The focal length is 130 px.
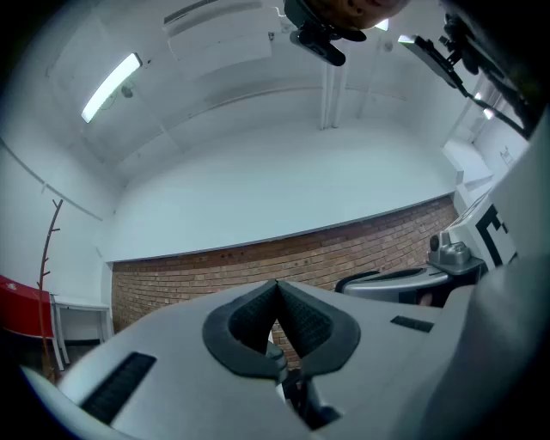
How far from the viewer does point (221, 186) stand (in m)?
1.324

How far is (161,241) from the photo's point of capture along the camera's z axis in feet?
3.742

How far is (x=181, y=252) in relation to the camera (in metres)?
1.063

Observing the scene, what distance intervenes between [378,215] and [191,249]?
5.779ft

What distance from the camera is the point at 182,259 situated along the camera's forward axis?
3.871ft

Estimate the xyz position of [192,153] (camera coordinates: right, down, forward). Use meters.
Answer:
(-1.303, -1.013, 1.700)

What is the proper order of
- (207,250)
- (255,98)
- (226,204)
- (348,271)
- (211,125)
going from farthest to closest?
1. (211,125)
2. (255,98)
3. (226,204)
4. (207,250)
5. (348,271)

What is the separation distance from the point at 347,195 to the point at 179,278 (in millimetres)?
1863

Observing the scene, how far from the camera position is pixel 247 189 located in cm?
125.7

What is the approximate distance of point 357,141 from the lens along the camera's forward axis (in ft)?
4.682

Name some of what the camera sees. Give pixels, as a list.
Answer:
- thin reddish-brown coat rack (45,250)

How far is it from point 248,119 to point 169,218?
168.3cm

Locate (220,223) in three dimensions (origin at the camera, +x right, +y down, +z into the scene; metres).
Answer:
(-0.506, 0.050, 1.135)

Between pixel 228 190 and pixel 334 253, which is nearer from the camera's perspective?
pixel 334 253

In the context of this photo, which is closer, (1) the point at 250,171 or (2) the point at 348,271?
(2) the point at 348,271

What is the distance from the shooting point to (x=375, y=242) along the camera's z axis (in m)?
1.037

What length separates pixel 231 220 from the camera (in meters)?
1.138

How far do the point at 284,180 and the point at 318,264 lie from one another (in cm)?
83.0
